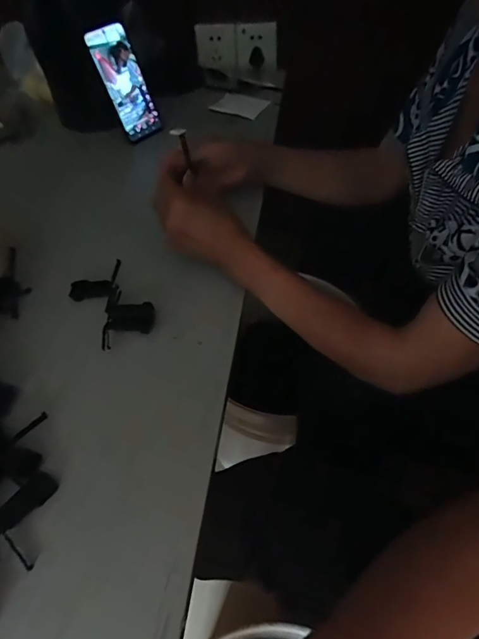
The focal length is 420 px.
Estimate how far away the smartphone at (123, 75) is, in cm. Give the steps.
Opposite edges: (100, 27), (148, 136)
Actual size parallel to the image plane ≈ 18.7 cm
Size in the image = √((148 - 100)² + (136 - 27)²) = 119 px
Depth = focal length · actual size / size in the image = 420 · 18.7 / 119 = 66.0 cm
